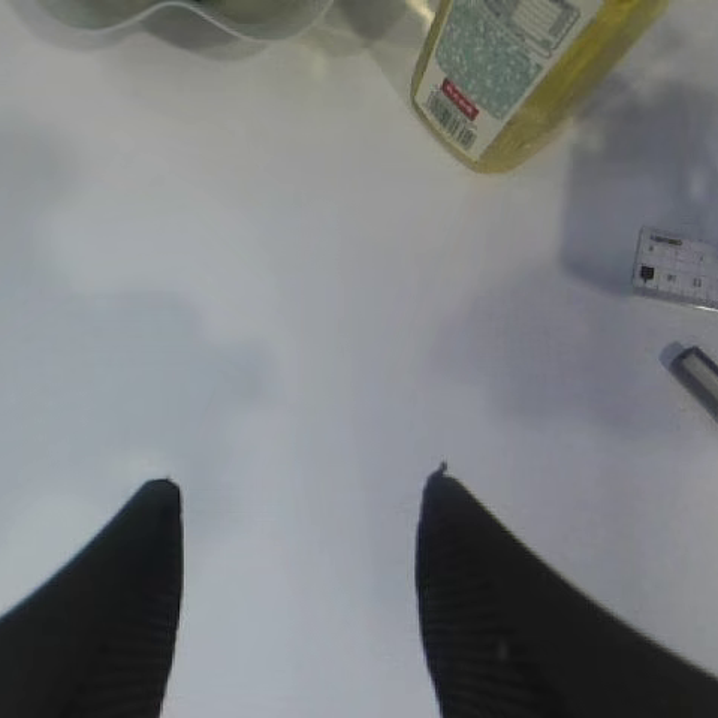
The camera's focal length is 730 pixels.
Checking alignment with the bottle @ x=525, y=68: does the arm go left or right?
Right.
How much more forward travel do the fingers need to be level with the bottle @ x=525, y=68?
150 mm.
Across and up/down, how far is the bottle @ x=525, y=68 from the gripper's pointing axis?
Right 73 mm, up 67 mm.
